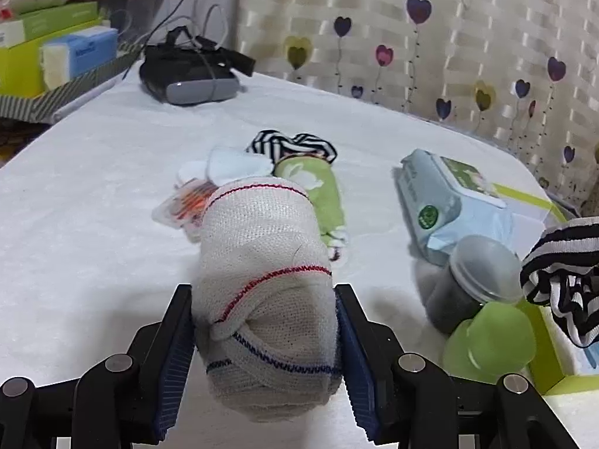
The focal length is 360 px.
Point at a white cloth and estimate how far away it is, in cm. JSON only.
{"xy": [264, 313], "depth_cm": 9.0}
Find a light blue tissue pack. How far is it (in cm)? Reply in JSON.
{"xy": [449, 202], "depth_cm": 29.2}
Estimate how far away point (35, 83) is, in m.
0.469
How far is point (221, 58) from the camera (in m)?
0.517
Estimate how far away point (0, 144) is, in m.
0.790
